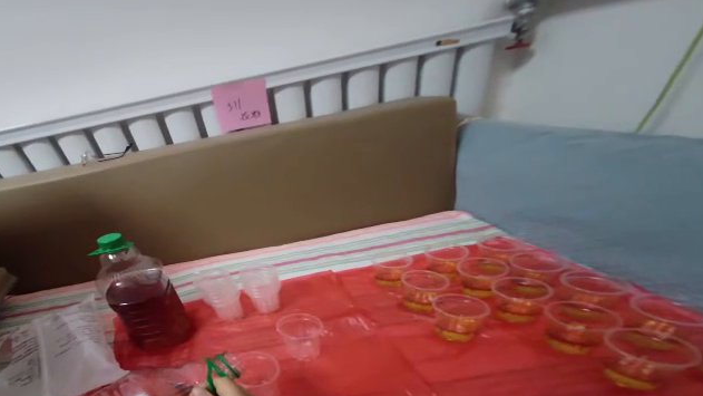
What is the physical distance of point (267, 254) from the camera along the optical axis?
0.841 meters

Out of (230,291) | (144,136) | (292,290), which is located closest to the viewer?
(230,291)

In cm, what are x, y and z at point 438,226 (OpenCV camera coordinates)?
(20.4, 10.4, 102.3)

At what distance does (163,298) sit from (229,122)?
0.665m

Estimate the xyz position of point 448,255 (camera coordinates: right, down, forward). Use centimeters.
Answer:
(17.3, 14.6, 75.9)

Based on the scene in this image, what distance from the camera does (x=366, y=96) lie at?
1.126 meters

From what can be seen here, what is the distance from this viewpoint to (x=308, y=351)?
521 millimetres

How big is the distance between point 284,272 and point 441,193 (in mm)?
543

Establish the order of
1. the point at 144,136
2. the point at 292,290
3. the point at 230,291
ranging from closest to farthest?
the point at 230,291 < the point at 292,290 < the point at 144,136

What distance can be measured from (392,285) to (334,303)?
0.128 metres

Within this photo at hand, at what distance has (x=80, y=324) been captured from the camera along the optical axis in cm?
48.6

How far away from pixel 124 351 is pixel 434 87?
3.841 ft

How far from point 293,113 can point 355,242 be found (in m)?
0.497

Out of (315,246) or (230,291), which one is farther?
(315,246)

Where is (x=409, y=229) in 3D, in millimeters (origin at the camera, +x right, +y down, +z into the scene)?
(139, 110, 1008)

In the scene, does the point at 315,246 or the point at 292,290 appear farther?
the point at 315,246

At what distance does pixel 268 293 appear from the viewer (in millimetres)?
613

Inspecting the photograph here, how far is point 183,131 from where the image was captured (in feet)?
3.075

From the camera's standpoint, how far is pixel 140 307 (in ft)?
1.600

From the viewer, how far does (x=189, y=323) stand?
0.568 meters

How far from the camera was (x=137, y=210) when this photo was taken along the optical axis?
2.555 ft

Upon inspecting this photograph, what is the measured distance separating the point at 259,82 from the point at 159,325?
80.9 cm
